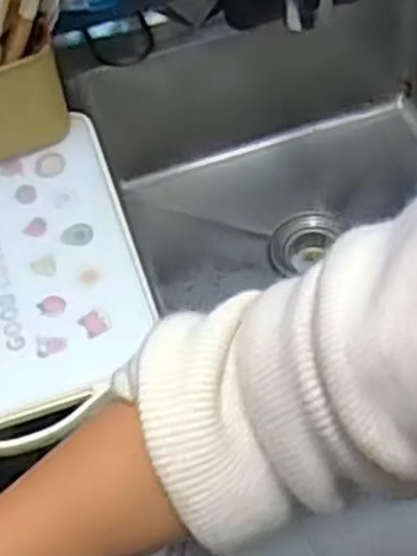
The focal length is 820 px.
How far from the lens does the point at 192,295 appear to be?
3.500ft

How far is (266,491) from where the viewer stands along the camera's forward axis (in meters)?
0.40

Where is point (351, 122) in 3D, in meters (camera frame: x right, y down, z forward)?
(0.208, -0.225, 1.184)

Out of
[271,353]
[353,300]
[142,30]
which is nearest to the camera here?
[353,300]

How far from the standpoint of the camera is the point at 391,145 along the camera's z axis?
46.17 inches

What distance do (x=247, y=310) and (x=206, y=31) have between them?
736 mm

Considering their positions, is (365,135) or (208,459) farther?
(365,135)

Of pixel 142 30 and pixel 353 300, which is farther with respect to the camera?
pixel 142 30

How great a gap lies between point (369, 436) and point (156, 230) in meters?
0.81

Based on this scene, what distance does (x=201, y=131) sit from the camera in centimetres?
115.1

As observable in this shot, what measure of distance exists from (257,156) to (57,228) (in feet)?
1.35

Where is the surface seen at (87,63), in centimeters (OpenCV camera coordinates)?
(-14.4, -26.0, 102.7)

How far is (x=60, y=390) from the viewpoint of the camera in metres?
0.73

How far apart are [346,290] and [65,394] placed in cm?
44.9

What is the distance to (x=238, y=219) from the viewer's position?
1122mm

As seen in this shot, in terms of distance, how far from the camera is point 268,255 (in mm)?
1096

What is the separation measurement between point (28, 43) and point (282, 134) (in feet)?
1.46

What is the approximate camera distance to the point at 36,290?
796 millimetres

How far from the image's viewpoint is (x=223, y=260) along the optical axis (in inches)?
43.15

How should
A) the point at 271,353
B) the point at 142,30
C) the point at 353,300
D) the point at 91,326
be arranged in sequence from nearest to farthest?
the point at 353,300 < the point at 271,353 < the point at 91,326 < the point at 142,30

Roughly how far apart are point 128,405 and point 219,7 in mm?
769

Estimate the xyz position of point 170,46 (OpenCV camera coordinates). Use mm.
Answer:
(-46, -292, 1058)
